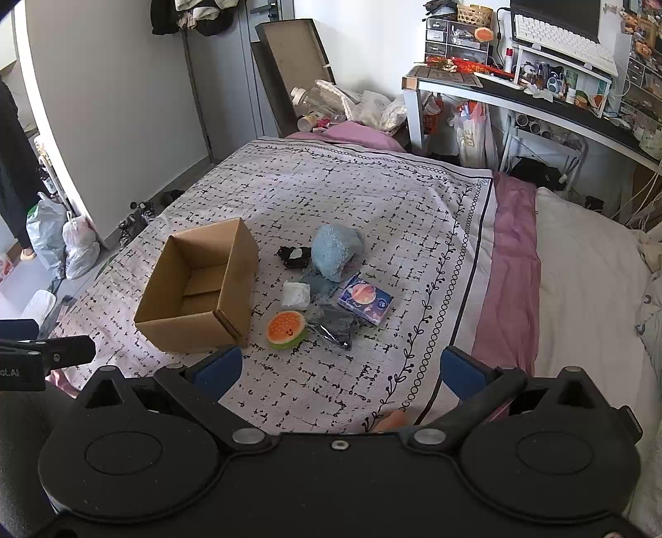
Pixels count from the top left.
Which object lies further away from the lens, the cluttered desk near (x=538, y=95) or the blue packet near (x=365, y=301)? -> cluttered desk
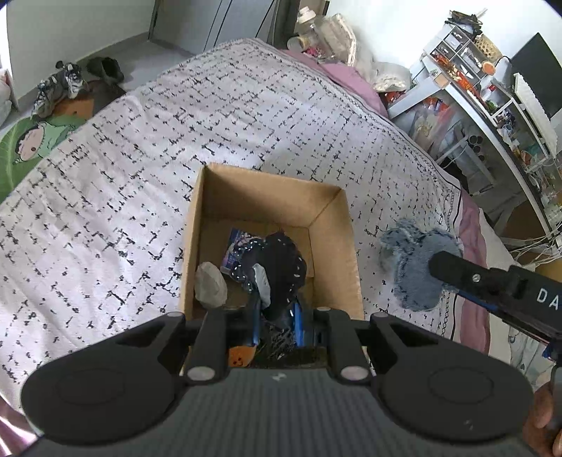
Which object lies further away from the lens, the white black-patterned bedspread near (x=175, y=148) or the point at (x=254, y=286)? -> white black-patterned bedspread near (x=175, y=148)
